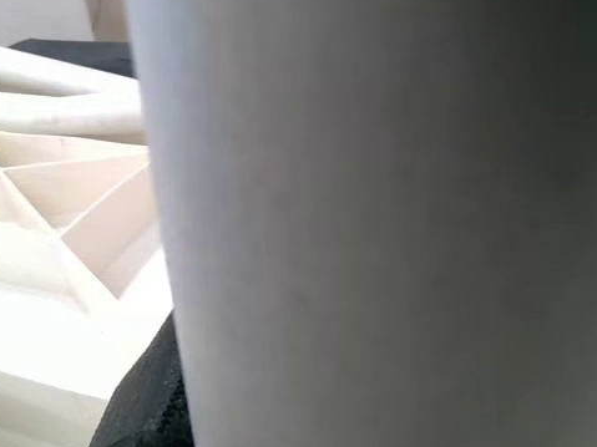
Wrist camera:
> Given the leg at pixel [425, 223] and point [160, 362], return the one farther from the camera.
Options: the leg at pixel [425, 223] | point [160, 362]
point [160, 362]
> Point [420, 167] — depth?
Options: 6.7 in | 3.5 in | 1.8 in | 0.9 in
1.8 in
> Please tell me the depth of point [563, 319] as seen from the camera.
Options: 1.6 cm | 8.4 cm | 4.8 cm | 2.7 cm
4.8 cm
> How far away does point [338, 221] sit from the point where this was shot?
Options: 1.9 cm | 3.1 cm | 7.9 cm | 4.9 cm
4.9 cm
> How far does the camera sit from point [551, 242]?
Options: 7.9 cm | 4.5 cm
4.5 cm
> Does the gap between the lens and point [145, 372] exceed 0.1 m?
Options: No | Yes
No
